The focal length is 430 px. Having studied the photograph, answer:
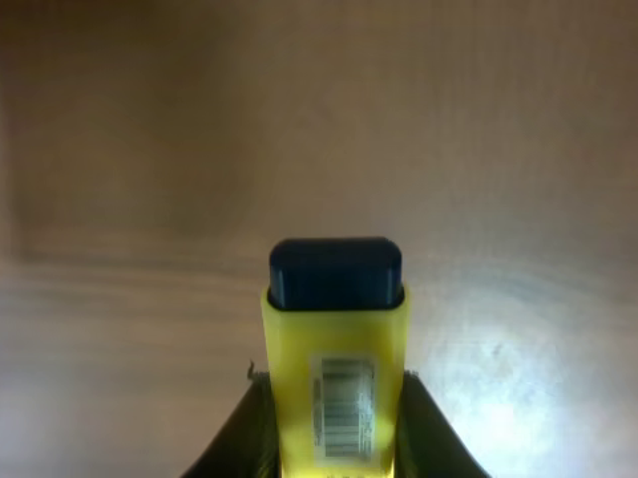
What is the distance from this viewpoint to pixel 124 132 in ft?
0.685

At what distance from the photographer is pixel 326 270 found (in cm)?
7.1

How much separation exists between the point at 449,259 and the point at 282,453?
0.163m

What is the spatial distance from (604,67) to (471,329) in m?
0.145

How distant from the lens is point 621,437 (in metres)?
0.247

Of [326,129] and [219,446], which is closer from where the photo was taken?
[219,446]

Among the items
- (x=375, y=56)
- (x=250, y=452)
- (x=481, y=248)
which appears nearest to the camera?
(x=250, y=452)

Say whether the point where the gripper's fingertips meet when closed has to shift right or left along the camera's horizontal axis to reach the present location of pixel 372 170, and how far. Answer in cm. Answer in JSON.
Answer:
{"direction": "right", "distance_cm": 2.2}

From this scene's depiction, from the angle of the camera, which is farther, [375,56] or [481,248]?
[481,248]

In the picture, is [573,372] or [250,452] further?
[573,372]

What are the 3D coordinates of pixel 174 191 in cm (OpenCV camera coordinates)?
(-7.1, -2.3, 21.5)

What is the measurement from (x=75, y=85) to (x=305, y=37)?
0.109 m

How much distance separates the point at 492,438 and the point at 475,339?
6.7 cm

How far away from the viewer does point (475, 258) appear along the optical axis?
22.1cm

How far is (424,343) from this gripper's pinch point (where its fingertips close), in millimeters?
150

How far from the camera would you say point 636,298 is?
0.736 ft

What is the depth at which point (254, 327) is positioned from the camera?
9.17 inches

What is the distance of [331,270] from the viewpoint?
2.78 inches

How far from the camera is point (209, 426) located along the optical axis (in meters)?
0.249

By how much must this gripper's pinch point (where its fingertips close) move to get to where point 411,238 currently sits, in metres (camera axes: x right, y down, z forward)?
(0.043, -0.035, 0.124)

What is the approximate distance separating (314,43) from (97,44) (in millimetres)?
98

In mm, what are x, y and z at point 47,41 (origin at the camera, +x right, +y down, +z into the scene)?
(-123, -89, 199)

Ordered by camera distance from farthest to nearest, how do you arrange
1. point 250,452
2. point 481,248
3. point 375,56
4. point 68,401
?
point 68,401 > point 481,248 > point 375,56 > point 250,452

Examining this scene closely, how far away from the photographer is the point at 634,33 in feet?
0.630

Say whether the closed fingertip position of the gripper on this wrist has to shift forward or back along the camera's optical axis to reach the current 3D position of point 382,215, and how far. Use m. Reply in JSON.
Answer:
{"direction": "forward", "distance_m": 0.121}

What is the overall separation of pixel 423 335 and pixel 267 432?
0.581ft

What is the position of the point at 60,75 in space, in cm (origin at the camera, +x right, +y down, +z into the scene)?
(-11.9, -7.6, 20.3)
